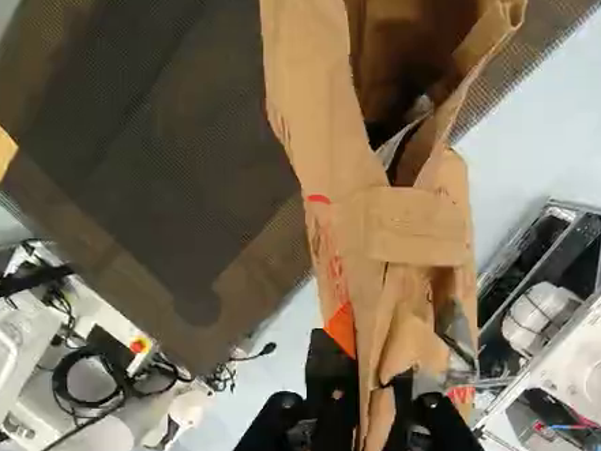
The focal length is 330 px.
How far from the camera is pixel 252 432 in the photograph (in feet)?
0.36

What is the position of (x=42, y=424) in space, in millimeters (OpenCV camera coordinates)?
(-617, 483, 834)

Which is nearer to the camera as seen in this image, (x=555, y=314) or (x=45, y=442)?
(x=555, y=314)

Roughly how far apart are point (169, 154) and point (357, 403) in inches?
21.63

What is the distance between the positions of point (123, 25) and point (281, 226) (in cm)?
37.5

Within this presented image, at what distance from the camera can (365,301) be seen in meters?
0.12

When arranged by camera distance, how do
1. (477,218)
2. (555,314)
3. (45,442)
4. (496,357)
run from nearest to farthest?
(555,314) → (496,357) → (45,442) → (477,218)

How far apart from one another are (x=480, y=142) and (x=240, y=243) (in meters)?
0.86

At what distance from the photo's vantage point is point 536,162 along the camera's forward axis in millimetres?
968

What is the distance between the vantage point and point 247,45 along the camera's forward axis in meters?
0.53

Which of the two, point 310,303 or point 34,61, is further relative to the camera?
point 310,303

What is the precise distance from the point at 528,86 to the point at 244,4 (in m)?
0.90

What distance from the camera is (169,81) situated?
56.1 centimetres

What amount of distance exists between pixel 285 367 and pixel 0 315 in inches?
35.70

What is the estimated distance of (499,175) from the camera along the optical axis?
1005mm

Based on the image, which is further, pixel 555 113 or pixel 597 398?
pixel 555 113

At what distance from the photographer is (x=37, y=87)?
0.63m

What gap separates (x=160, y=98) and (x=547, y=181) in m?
1.09

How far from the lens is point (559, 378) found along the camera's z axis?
1.631 ft

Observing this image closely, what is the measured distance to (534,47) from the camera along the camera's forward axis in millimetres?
409

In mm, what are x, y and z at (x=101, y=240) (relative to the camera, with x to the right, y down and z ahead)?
(-353, 32, 656)

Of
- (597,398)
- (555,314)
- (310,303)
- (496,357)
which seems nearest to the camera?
(597,398)

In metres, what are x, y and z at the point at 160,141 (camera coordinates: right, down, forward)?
(-0.218, -0.131, 0.585)
